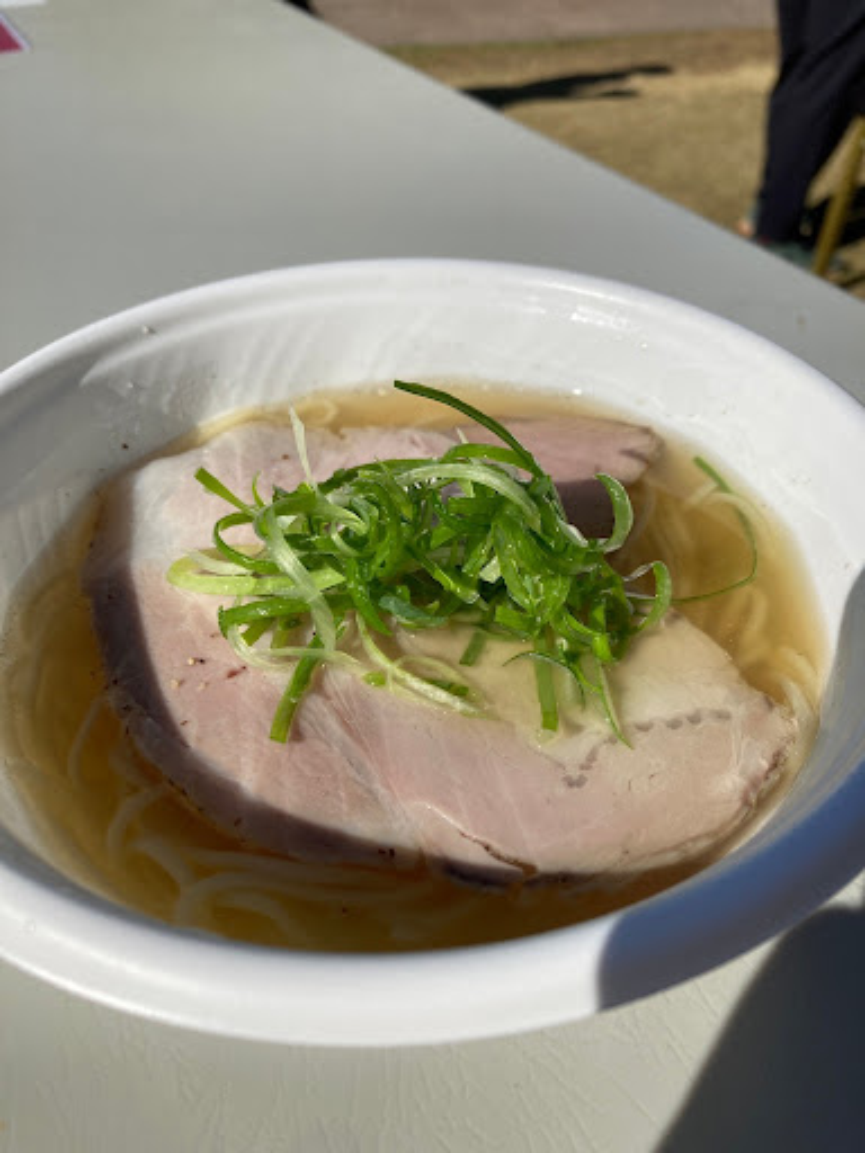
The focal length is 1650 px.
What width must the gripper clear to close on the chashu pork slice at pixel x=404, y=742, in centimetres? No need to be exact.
Around 8 cm

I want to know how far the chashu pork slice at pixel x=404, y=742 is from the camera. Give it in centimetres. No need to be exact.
Around 29 cm

